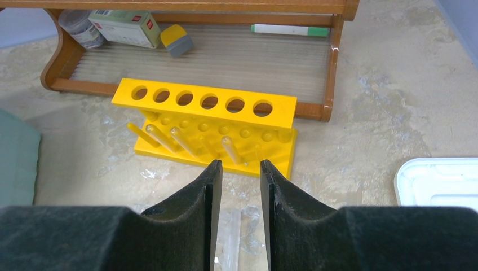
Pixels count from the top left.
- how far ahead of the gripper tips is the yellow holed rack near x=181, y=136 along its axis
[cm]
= 10.1
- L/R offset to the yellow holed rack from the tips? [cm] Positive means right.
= -7.1
